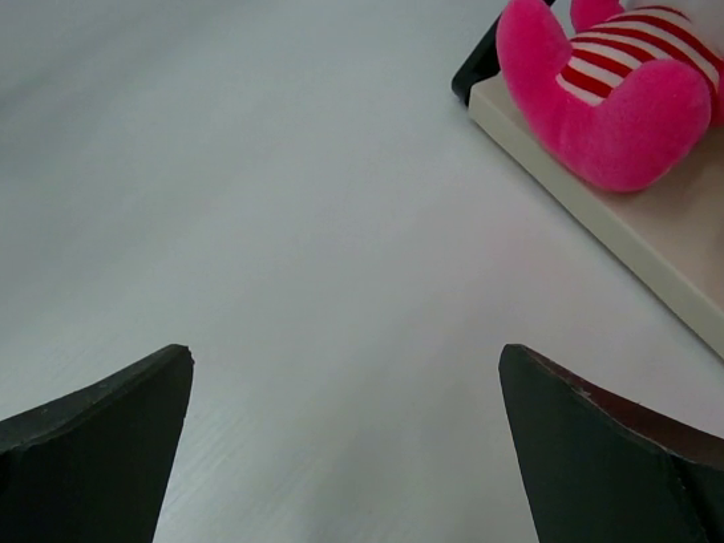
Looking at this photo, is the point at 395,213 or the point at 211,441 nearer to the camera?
the point at 211,441

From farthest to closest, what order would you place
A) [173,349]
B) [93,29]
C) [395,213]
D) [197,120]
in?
[93,29] > [197,120] > [395,213] > [173,349]

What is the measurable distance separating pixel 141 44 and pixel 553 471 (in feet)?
1.70

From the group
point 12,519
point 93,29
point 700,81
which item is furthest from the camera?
point 93,29

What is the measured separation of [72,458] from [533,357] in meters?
0.10

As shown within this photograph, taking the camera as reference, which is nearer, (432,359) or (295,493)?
(295,493)

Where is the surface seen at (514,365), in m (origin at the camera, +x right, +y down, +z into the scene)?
(0.041, 0.026, 0.140)

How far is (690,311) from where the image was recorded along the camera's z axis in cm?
24.9

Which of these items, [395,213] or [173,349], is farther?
[395,213]

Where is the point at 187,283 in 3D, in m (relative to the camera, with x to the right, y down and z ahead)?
(-0.105, 0.007, 0.311)

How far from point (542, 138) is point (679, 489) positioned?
241 millimetres

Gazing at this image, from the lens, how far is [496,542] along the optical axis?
21.3 centimetres

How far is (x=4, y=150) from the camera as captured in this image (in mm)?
415

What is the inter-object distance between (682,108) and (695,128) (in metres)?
0.01

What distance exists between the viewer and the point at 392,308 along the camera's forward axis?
11.20 inches

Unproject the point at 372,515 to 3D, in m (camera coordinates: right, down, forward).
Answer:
(0.005, 0.107, 0.224)

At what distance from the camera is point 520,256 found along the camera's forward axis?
0.966 feet

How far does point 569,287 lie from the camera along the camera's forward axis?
27.9 centimetres

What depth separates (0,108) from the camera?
1.485ft

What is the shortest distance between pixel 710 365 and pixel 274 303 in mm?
223

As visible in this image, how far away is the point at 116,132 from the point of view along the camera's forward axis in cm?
41.0

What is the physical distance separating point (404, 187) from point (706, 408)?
0.20m

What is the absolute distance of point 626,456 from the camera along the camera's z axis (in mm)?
82
